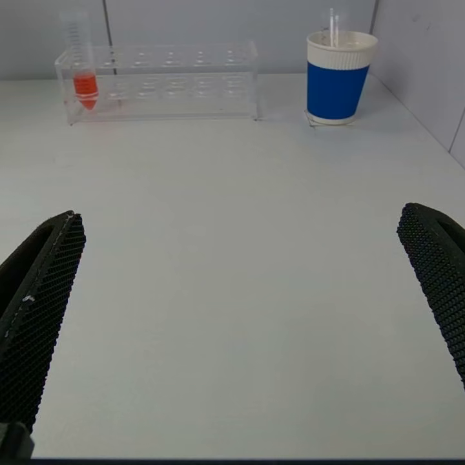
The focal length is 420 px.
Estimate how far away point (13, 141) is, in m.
0.491
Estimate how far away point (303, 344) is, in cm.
25.9
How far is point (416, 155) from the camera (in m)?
0.446
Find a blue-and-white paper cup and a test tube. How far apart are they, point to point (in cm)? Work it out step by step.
Blue-and-white paper cup: at (336, 63), depth ≈ 45.1 cm
Test tube: at (86, 79), depth ≈ 50.6 cm
Offset across the image ≈ 28.5 cm
Depth offset = 50.6 - 45.1 = 5.5 cm
Distance = √(offset across the image² + depth offset²) = √(28.5² + 5.5²) = 29.0 cm
